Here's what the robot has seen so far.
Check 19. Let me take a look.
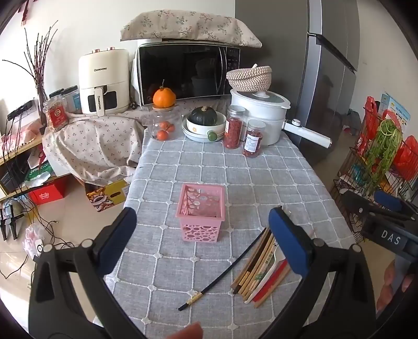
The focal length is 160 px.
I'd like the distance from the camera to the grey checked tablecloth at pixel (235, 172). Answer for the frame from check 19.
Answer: It's roughly 471 mm from the lens.
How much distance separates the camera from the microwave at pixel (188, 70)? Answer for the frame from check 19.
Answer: About 574 mm from the camera.
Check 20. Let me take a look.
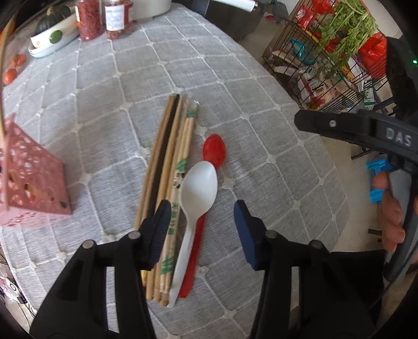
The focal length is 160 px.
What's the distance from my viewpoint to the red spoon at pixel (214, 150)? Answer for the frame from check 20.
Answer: Approximately 176 mm.
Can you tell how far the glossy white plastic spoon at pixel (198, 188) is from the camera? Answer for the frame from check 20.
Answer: Its depth is about 158 mm.
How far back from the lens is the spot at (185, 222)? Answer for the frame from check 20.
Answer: Roughly 149 mm from the viewpoint.
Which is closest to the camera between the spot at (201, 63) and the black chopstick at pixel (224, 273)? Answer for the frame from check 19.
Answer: It looks like the black chopstick at pixel (224, 273) is nearer.
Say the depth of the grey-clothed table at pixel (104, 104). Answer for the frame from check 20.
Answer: 173 mm or so.
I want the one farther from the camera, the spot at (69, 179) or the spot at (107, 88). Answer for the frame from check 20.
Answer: Looks like the spot at (107, 88).
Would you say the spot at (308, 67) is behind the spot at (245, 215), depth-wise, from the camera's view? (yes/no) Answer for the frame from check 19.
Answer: yes
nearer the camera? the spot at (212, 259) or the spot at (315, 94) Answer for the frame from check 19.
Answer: The spot at (212, 259) is nearer.
